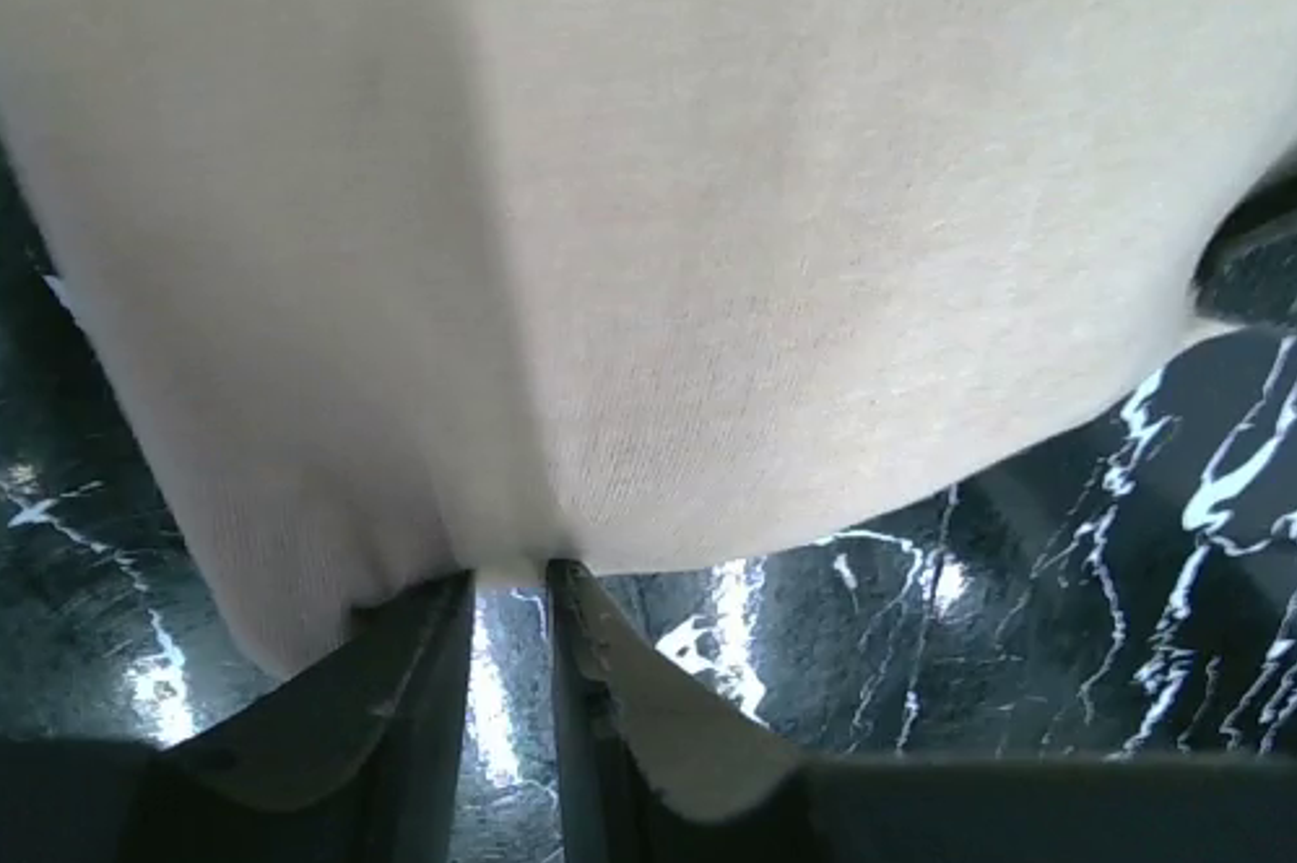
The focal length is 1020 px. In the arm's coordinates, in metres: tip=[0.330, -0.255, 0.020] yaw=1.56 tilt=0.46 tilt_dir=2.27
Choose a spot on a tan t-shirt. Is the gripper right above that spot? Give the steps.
Tan t-shirt: at (664, 185)
Where the gripper would land: (480, 551)
Offset right in the image ≈ 0.024 m
Offset up in the image ≈ 0.055 m
Image right, in the arm's axes = (cos(yaw), sin(yaw)) = (cos(1.56), sin(1.56)) = (0.011, 1.000)
Image up, in the arm's axes = (-sin(yaw), cos(yaw)) = (-1.000, 0.011)
Move = offset right × image right + offset up × image up = 0.024 × (0.011, 1.000) + 0.055 × (-1.000, 0.011) = (-0.055, 0.025) m
Target = tip + move = (0.330, -0.255) + (-0.055, 0.025) = (0.275, -0.230) m
Distance to move = √((-0.055)² + 0.025²) = 0.060 m
Lined up (within 0.02 m)? 0.060 ≥ 0.02, so no
